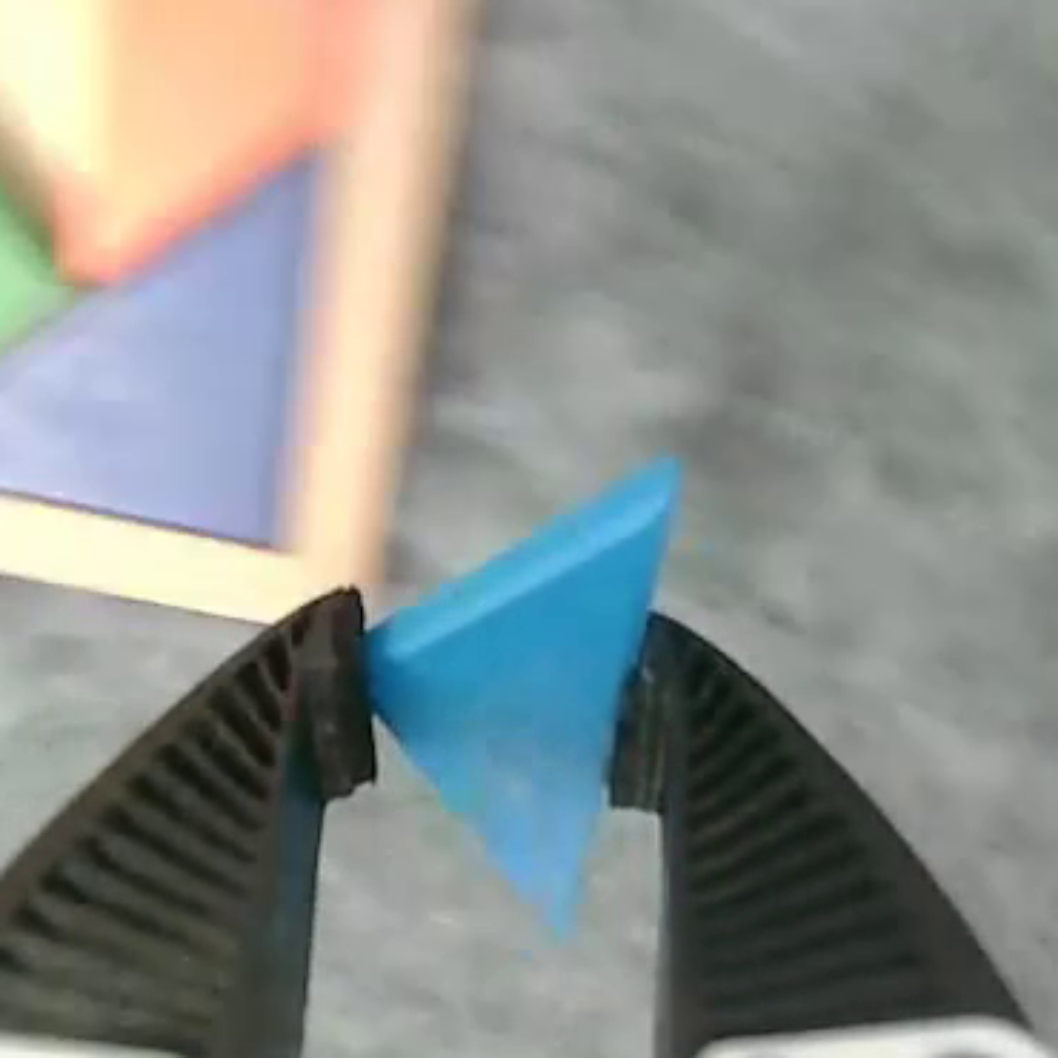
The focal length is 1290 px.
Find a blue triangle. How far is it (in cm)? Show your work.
Position in the image: (496, 676)
Endpoints: (373, 637), (618, 697)
Apparent size = sqrt((618 - 373)^2 + (697 - 637)^2) = 252 px
Real size ≈ 2.3 cm
Depth = focal length * real size / apparent size = 1290 * 2.3 / 252 = 11.8 cm
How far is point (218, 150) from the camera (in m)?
0.135
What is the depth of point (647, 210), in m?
0.145
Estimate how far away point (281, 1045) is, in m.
0.086
